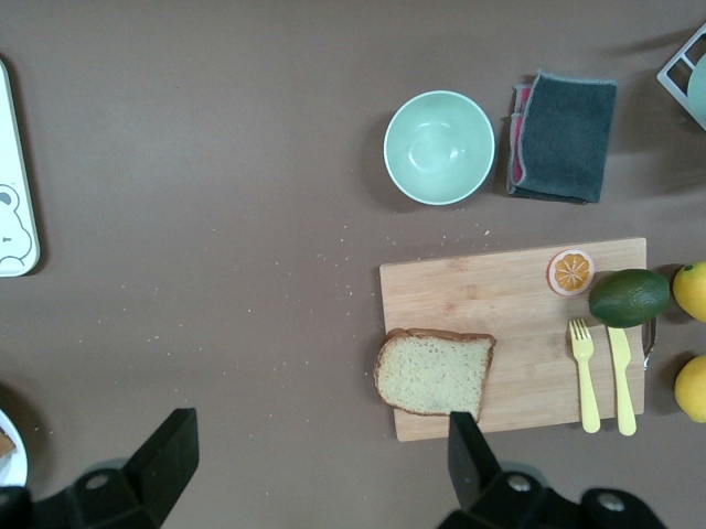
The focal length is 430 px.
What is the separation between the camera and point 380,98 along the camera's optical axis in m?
0.501

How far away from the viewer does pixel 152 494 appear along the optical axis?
0.381ft

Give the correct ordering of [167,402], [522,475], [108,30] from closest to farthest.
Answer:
1. [522,475]
2. [108,30]
3. [167,402]

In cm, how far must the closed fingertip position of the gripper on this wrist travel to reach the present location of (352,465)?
47.3

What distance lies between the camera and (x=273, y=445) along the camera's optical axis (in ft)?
1.899

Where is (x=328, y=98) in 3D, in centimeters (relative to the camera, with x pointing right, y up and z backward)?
(-3.2, 19.8, -50.1)

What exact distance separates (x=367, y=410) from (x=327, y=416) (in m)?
0.055

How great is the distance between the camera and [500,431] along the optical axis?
0.568 meters

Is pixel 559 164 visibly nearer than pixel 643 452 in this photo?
Yes

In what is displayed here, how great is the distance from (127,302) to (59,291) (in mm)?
88

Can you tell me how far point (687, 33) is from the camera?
0.491 m

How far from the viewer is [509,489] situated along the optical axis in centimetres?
10.1

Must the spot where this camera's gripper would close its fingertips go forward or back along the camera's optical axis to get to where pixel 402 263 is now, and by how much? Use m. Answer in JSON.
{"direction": "forward", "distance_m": 0.361}

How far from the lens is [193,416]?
15.0 cm

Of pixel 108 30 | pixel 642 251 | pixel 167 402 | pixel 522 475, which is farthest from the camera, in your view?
pixel 167 402

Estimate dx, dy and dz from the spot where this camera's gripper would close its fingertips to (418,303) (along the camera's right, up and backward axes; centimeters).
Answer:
(8.9, 1.3, -36.9)

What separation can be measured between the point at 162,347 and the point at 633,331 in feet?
1.989

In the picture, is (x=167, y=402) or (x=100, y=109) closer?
(x=100, y=109)

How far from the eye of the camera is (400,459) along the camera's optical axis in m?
0.584

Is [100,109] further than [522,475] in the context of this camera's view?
Yes

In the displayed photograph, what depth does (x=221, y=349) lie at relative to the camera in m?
0.554

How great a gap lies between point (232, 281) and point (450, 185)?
291 millimetres

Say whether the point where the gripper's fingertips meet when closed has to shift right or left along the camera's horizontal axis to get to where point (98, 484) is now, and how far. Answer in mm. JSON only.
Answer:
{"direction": "left", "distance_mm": 52}

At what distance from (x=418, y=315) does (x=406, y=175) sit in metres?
0.173

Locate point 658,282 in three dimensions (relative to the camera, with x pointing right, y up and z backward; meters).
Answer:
(0.337, -0.018, -0.471)

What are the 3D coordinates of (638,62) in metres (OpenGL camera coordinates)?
(0.331, 0.239, -0.495)

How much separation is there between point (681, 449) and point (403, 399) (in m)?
0.400
